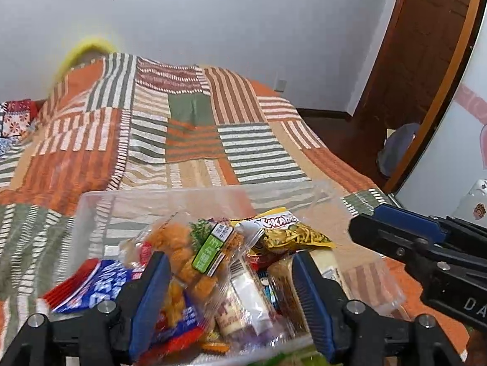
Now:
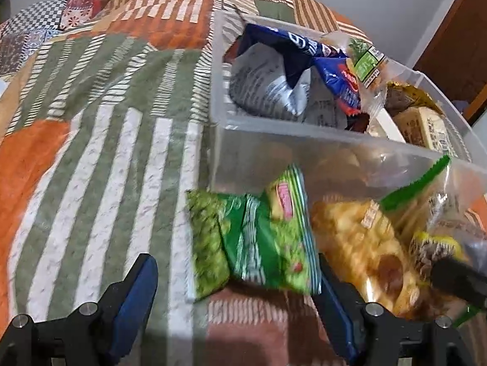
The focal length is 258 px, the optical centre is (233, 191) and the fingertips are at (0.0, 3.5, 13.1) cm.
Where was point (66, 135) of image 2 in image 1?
[3, 319]
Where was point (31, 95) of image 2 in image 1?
out of view
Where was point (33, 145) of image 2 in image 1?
out of view
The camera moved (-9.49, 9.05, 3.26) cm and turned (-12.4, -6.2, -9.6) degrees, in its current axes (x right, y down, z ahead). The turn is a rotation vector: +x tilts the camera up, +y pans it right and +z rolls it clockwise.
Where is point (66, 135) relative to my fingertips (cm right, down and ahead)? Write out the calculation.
Match in image 1: (3, 319)
Lens distortion: too large to triangulate
Estimated depth ≈ 15.7 cm
Right of the camera ≈ -12.2 cm
Down from the camera ≈ -4.0 cm
From the fingertips = (right, down, depth) - fingertips = (-12.2, -4.0, 15.7) - (0.0, 3.5, 13.1) = (-12.2, -7.5, 2.6) cm
Would the fingertips close on that exact spot? no
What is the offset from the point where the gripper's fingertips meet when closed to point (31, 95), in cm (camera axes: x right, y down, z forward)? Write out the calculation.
Match in image 1: out of view, so can't triangulate
Estimated depth ≈ 18.2 cm
Right of the camera ≈ -19.9 cm
Down from the camera ≈ -9.4 cm
From the fingertips = (right, down, depth) - fingertips = (-19.9, -9.4, 18.2) - (0.0, 3.5, 13.1) = (-19.9, -12.9, 5.1) cm
Would the fingertips close on that exact spot? no
